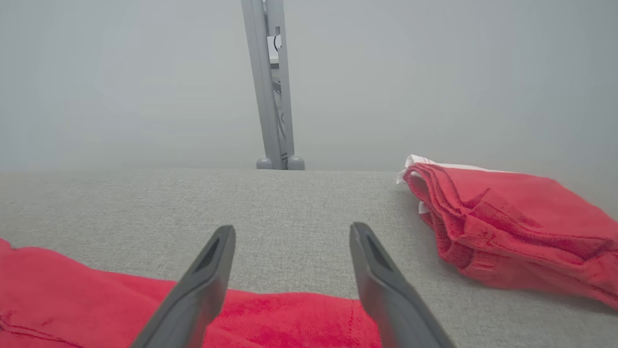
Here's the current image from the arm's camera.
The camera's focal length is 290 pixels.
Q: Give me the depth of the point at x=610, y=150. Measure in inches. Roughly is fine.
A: approximately 21 inches
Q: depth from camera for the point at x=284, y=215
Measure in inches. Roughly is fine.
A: approximately 11 inches
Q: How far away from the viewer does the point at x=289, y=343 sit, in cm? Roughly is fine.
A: approximately 16 centimeters
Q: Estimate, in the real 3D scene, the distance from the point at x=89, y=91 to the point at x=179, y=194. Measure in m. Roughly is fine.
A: approximately 0.48 meters
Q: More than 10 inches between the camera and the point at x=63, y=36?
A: yes
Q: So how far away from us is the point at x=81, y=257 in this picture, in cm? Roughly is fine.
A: approximately 24 centimeters
